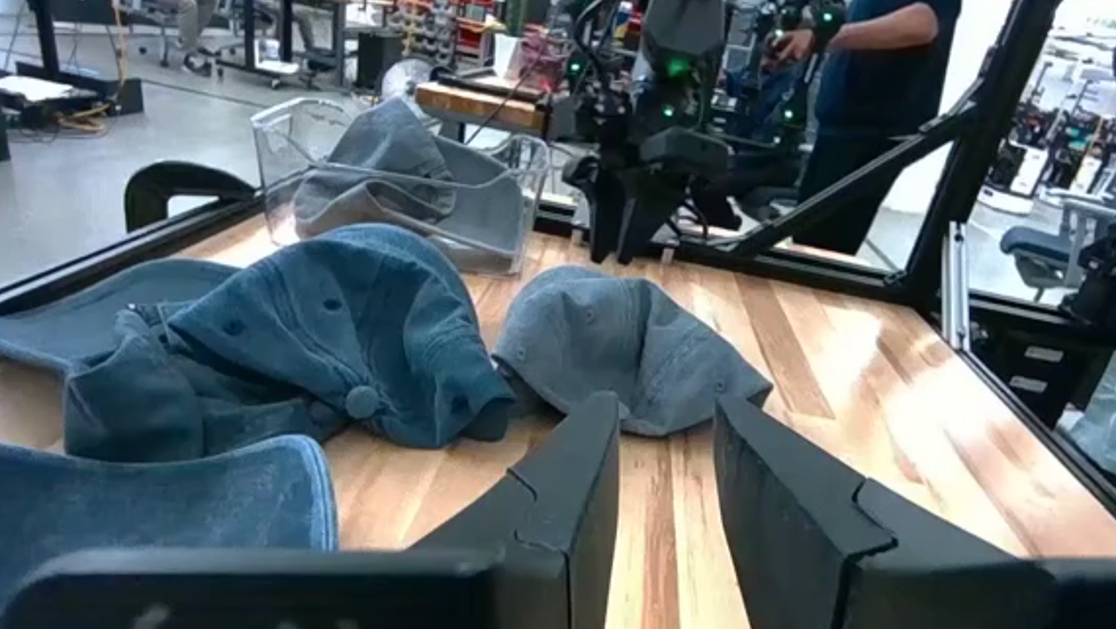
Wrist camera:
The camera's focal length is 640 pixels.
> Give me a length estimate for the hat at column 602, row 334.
roughly 0.178 meters
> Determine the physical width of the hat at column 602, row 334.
roughly 0.090 meters
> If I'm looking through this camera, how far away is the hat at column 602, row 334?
roughly 0.424 meters
